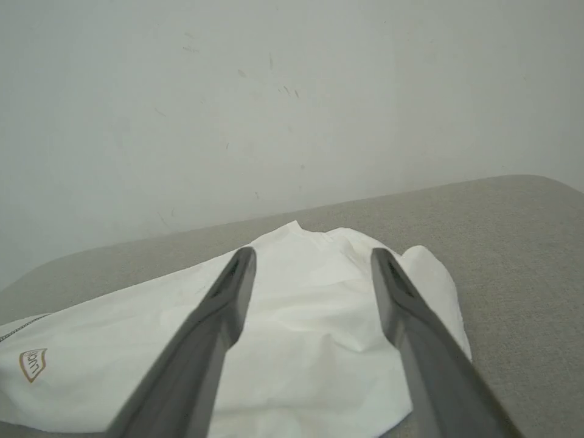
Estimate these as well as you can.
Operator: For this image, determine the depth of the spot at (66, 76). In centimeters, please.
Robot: 64.2 cm
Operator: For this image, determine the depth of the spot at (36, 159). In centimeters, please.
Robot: 75.3 cm
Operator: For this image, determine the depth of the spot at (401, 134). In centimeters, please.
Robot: 61.3 cm
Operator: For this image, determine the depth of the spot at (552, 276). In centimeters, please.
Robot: 27.1 cm
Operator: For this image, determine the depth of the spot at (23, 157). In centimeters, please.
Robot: 75.4 cm
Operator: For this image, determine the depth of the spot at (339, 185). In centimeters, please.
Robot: 69.1 cm
